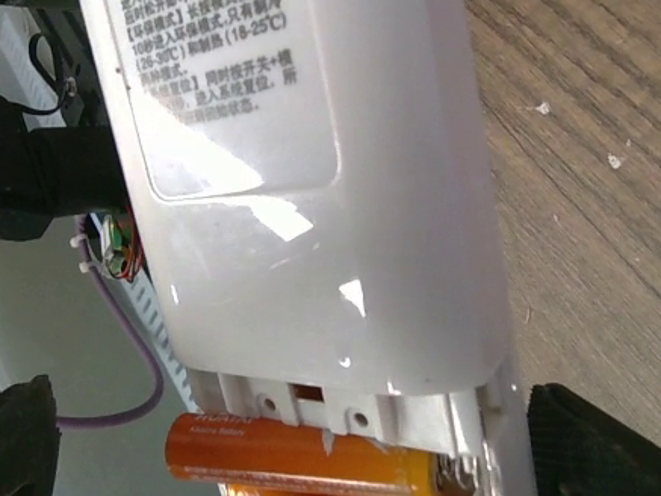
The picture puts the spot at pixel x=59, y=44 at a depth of 46.3cm.
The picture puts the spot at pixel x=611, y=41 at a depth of 20.6cm.
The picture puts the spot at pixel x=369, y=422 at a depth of 8.1cm.
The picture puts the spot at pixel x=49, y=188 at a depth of 35.8cm.
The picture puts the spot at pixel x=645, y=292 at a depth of 21.6cm.
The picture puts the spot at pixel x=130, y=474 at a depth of 51.8cm.
